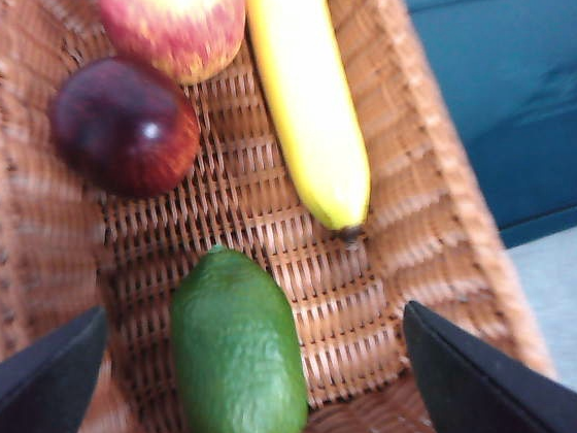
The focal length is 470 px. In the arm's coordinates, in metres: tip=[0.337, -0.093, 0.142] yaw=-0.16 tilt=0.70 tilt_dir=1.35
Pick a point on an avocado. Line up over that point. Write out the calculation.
Avocado: pixel (236, 355)
Where the gripper would land: (253, 334)
Gap right in the picture ≈ -0.006 m
Gap up in the picture ≈ -0.007 m
Picture right, in the arm's axes = (cos(yaw), sin(yaw)) = (cos(-0.16), sin(-0.16)) = (0.987, -0.159)
Picture up, in the arm's axes = (-sin(yaw), cos(yaw)) = (0.159, 0.987)
Move = gap right × picture right + gap up × picture up = -0.006 × (0.987, -0.159) + (-0.007) × (0.159, 0.987) = (-0.007, -0.006) m
Target = tip + move = (0.337, -0.093) + (-0.007, -0.006) = (0.330, -0.099) m
Distance to move = √((-0.007)² + (-0.006)²) = 0.009 m
Lined up before the move (within 0.02 m)? 0.009 < 0.02, so yes
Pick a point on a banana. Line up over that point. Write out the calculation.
Banana: pixel (310, 90)
Where the gripper would land: (253, 334)
Gap right in the picture ≈ 0.029 m
Gap up in the picture ≈ 0.112 m
Picture right, in the arm's axes = (cos(yaw), sin(yaw)) = (cos(-0.16), sin(-0.16)) = (0.987, -0.159)
Picture up, in the arm's axes = (-sin(yaw), cos(yaw)) = (0.159, 0.987)
Move = gap right × picture right + gap up × picture up = 0.029 × (0.987, -0.159) + 0.112 × (0.159, 0.987) = (0.046, 0.106) m
Target = tip + move = (0.337, -0.093) + (0.046, 0.106) = (0.383, 0.013) m
Distance to move = √(0.046² + 0.106²) = 0.116 m
Lined up before the move (within 0.02 m)? 0.116 ≥ 0.02, so no
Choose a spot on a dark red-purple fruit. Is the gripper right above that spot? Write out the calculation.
Dark red-purple fruit: pixel (126, 125)
Where the gripper would land: (253, 334)
Gap right in the picture ≈ -0.052 m
Gap up in the picture ≈ 0.082 m
Picture right, in the arm's axes = (cos(yaw), sin(yaw)) = (cos(-0.16), sin(-0.16)) = (0.987, -0.159)
Picture up, in the arm's axes = (-sin(yaw), cos(yaw)) = (0.159, 0.987)
Move = gap right × picture right + gap up × picture up = -0.052 × (0.987, -0.159) + 0.082 × (0.159, 0.987) = (-0.038, 0.089) m
Target = tip + move = (0.337, -0.093) + (-0.038, 0.089) = (0.299, -0.004) m
Distance to move = √((-0.038)² + 0.089²) = 0.097 m
Lined up (within 0.02 m)? 0.097 ≥ 0.02, so no
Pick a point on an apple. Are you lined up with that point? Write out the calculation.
Apple: pixel (171, 7)
Where the gripper would land: (253, 334)
Gap right in the picture ≈ -0.035 m
Gap up in the picture ≈ 0.135 m
Picture right, in the arm's axes = (cos(yaw), sin(yaw)) = (cos(-0.16), sin(-0.16)) = (0.987, -0.159)
Picture up, in the arm's axes = (-sin(yaw), cos(yaw)) = (0.159, 0.987)
Move = gap right × picture right + gap up × picture up = -0.035 × (0.987, -0.159) + 0.135 × (0.159, 0.987) = (-0.013, 0.139) m
Target = tip + move = (0.337, -0.093) + (-0.013, 0.139) = (0.324, 0.046) m
Distance to move = √((-0.013)² + 0.139²) = 0.140 m
Lined up (within 0.02 m)? 0.140 ≥ 0.02, so no
